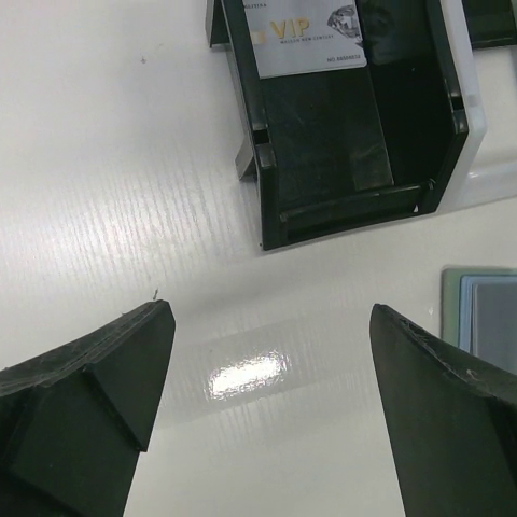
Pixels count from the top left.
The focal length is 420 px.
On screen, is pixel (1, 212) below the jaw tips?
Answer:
No.
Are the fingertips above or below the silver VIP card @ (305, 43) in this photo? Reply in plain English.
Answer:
The fingertips appear below the silver VIP card @ (305, 43) in the photo.
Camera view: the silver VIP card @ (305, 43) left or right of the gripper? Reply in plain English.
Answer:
Right, that's it.
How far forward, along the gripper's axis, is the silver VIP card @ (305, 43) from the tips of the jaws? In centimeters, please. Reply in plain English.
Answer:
Approx. 21.7 cm.
